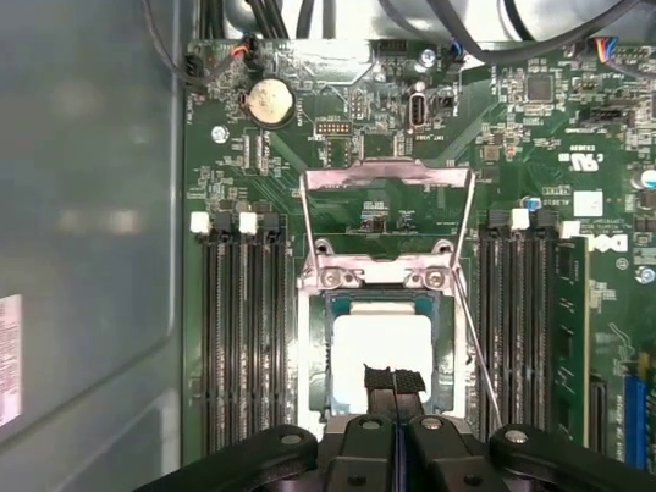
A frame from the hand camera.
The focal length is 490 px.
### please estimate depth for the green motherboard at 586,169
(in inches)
8.8 in

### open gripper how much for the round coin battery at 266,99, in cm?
2.2 cm

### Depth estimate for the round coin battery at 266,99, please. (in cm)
21.7 cm

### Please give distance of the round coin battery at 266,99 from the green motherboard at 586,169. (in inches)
5.9 in

